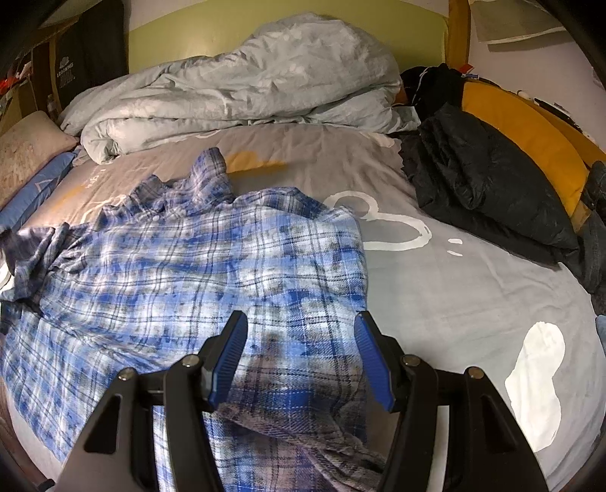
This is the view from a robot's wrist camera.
Query: Would pixel <130, 101> be more than 22 cm from the camera in this shot?
Result: yes
Query: How far into the scene is pixel <304, 147>, counting from the camera? Round it.
Result: Depth: 44 cm.
Query: Is pixel <286, 420> in front of pixel <355, 189>, as seen from the camera?
Result: yes
Query: the depth at pixel <206, 105>? Round it.
Result: 48 cm, roughly.
